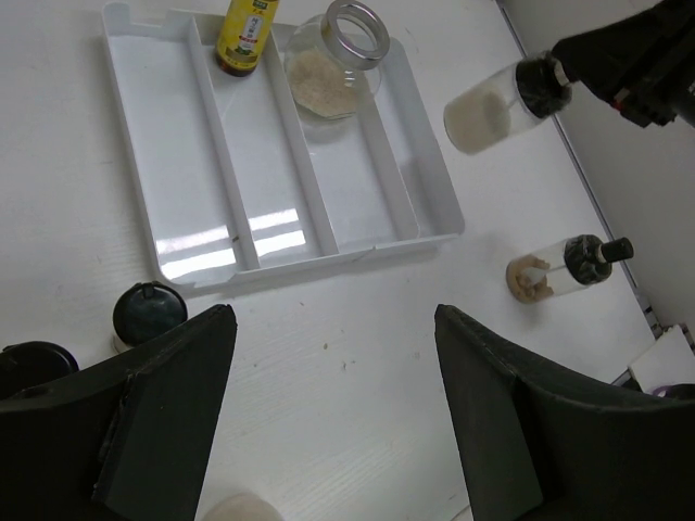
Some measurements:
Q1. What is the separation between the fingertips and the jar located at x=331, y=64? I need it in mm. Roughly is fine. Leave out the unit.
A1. 332

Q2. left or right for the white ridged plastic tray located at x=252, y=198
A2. left

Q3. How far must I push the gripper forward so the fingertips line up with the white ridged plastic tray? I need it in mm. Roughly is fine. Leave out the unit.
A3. 230

